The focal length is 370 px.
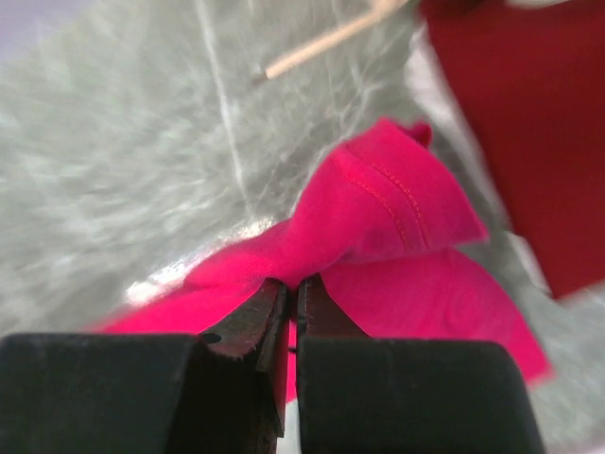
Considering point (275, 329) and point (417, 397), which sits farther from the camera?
point (275, 329)

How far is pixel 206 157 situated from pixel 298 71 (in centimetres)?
10.8

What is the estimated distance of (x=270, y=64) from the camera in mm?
315

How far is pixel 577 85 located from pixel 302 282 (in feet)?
0.789

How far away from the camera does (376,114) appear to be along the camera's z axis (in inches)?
12.15

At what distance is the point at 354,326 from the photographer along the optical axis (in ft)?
0.279

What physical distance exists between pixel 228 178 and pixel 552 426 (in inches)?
13.71

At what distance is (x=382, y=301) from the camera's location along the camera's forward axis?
20.0cm

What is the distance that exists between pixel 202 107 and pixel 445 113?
0.668ft

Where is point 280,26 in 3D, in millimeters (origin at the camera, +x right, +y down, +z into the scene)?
(-25, -167, 312)

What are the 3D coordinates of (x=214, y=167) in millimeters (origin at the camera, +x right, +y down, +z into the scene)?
(-84, -50, 327)

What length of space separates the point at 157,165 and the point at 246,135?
0.086m

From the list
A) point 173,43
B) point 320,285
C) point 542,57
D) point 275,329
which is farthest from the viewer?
point 173,43

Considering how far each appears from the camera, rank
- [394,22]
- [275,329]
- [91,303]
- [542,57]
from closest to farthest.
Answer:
[275,329]
[542,57]
[394,22]
[91,303]

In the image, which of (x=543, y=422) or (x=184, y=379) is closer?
(x=184, y=379)

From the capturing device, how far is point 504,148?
0.252 m

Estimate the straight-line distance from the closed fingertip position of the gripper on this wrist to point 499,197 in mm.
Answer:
187

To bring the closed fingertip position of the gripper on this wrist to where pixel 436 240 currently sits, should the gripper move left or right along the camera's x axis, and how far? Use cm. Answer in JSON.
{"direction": "right", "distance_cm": 7.2}

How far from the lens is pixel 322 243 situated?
0.141 meters

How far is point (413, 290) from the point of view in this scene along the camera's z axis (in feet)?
0.673

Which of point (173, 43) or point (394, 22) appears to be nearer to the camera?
point (394, 22)

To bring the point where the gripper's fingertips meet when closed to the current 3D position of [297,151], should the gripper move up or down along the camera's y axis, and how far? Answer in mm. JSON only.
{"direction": "up", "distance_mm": 81}

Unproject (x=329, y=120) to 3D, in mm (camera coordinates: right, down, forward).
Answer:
(16, -88, 313)

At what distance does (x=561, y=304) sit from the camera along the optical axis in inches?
11.94

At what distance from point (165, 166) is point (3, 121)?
6.55 inches

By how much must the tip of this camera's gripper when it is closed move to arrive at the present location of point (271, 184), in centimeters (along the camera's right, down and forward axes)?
(-2.8, -5.3, 17.3)

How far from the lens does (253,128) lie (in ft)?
1.052
